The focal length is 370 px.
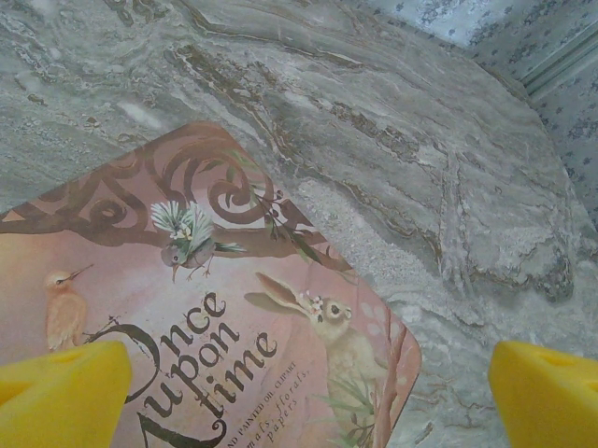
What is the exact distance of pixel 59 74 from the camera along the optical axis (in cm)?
25.6

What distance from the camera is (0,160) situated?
216 mm

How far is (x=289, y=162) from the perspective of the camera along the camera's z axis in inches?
12.79

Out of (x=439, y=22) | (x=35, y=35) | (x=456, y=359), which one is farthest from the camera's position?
(x=439, y=22)

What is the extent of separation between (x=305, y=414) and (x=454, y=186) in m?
0.358

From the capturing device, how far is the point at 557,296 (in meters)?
0.445

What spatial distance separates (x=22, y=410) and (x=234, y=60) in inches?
13.45

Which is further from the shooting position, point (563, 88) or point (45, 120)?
point (563, 88)

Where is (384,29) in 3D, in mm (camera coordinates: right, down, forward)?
(115, -277, 517)

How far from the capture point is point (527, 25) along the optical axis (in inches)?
24.01

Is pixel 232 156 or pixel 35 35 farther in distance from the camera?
pixel 35 35

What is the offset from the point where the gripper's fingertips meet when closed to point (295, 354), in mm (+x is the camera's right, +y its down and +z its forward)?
(-5, 23, 70)

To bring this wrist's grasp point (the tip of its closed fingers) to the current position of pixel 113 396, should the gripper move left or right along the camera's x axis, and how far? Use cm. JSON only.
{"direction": "left", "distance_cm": 4.7}

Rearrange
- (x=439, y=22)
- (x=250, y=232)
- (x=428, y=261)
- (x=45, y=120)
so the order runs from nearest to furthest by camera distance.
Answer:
1. (x=250, y=232)
2. (x=45, y=120)
3. (x=428, y=261)
4. (x=439, y=22)

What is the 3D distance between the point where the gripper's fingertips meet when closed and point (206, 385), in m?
0.068

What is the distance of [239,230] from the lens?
0.575ft

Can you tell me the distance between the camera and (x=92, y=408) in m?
0.079

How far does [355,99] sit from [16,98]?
30.8cm

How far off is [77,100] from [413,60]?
438mm

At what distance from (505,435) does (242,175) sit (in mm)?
319

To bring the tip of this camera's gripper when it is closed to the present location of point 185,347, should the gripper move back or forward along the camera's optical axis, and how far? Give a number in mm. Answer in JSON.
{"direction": "forward", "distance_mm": 50}

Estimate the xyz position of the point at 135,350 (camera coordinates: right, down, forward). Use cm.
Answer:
(-6.2, 4.7, 13.5)

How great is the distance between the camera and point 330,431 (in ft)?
0.512

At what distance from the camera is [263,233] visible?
0.593 ft

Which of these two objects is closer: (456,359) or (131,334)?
(131,334)

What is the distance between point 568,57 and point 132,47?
29.40 inches

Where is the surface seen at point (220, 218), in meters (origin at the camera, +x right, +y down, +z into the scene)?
(-0.039, -0.003, 0.173)
